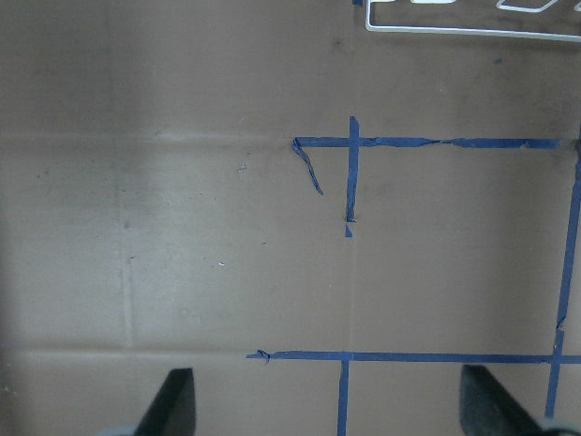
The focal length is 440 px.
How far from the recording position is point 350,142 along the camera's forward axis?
0.458 metres

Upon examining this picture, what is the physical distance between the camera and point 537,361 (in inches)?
19.41

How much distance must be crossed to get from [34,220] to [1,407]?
23.6 cm

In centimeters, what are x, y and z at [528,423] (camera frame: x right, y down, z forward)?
(6.1, 5.2, 11.0)

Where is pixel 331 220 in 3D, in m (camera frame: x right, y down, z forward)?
(0.044, 0.003, 0.472)

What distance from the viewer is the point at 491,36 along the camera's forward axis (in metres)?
0.436

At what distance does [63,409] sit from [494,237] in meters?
0.535

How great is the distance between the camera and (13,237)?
0.483m

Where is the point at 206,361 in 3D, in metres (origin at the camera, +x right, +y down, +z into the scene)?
(-0.097, 0.165, 0.503)

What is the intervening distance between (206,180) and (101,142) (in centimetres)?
11.7

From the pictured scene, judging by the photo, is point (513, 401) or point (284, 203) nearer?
point (513, 401)

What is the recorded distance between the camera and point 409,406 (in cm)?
50.6

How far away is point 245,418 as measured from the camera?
0.513m

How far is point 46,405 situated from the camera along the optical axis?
0.517 metres

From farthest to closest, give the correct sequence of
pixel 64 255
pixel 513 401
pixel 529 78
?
pixel 64 255 → pixel 529 78 → pixel 513 401

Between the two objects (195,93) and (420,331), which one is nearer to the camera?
(195,93)

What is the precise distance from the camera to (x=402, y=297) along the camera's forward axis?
48.4 centimetres

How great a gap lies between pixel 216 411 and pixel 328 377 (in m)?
0.138

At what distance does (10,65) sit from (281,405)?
0.475 m

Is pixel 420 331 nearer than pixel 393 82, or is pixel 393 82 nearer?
pixel 393 82

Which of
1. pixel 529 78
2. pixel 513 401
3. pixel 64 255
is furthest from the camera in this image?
pixel 64 255

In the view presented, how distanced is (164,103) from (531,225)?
1.351 feet

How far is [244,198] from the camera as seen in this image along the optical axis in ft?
1.543
